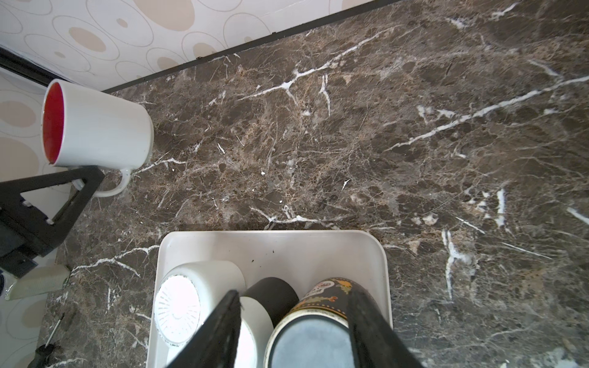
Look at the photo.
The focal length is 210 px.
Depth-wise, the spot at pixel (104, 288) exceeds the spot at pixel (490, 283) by 20 cm.
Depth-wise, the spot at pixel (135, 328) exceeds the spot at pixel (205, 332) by 31 cm.
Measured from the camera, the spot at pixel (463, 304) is 23 cm away.
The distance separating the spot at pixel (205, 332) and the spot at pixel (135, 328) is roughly 46 cm.
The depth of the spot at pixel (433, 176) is 26 cm.
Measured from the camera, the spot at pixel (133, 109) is 25 cm away.
